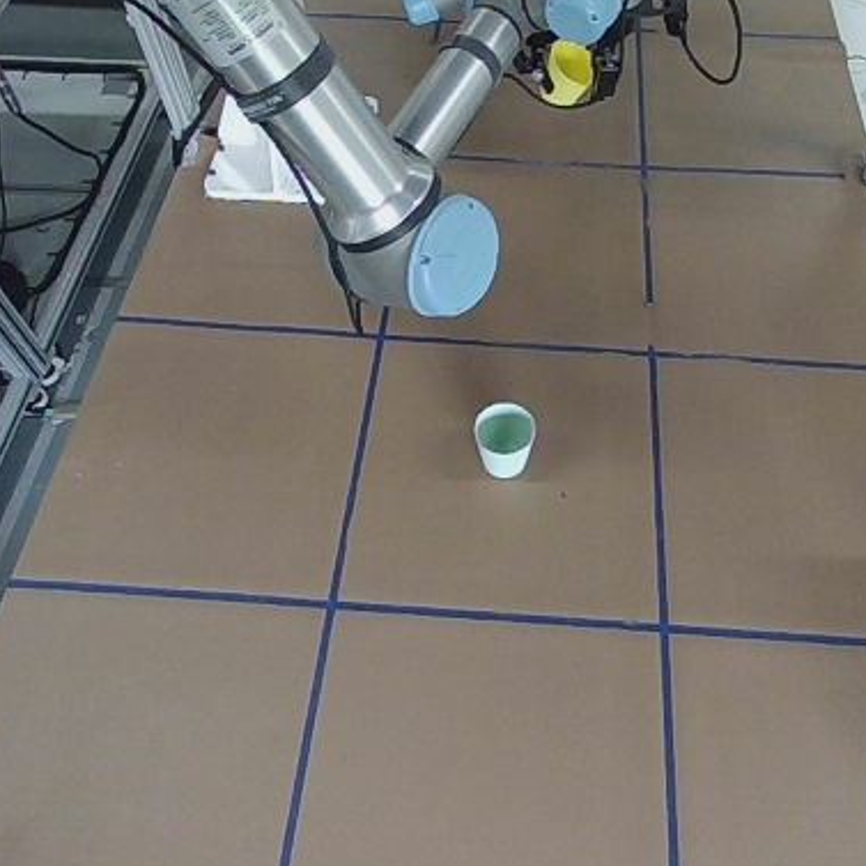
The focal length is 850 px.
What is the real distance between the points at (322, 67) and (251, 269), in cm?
68.4
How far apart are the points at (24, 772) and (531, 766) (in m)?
0.55
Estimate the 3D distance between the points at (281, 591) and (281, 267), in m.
0.53
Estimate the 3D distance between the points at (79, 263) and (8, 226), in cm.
21.7
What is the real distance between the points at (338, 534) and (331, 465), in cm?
10.0
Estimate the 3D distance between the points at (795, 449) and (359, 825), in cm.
71.4
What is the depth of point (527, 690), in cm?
96.4
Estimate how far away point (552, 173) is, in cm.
145.6
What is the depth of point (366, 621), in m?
1.01
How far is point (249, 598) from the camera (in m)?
1.03
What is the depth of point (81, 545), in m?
1.06
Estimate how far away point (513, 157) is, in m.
1.48
